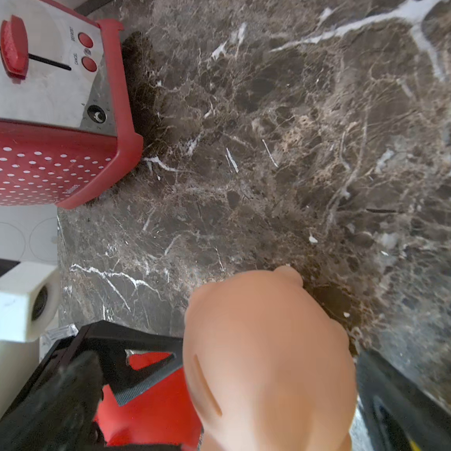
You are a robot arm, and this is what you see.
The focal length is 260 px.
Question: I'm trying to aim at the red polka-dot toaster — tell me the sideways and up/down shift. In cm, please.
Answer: Left 19 centimeters, up 6 centimeters

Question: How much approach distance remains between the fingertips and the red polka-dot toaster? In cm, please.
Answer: 19 centimeters

